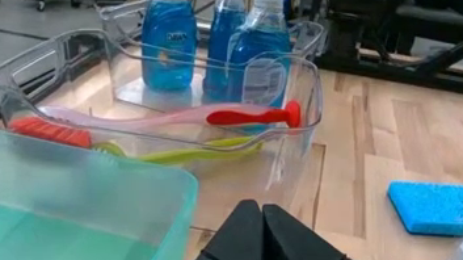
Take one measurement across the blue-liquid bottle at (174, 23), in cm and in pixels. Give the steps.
Actual size ≈ 6.8 cm
Edge pixels: (143, 23), (196, 23)
Size in pixels = 196 - 143 = 53 px
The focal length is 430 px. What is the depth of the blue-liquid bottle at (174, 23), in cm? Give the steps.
Distance from the camera = focal length * actual size / size in pixels = 430 * 6.8 / 53 = 55.2 cm
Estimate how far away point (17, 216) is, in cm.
34.9
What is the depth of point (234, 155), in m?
0.384
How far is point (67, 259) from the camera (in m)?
0.313
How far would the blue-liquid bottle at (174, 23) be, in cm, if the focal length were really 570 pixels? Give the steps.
Distance from the camera = focal length * actual size / size in pixels = 570 * 6.8 / 53 = 73.1 cm
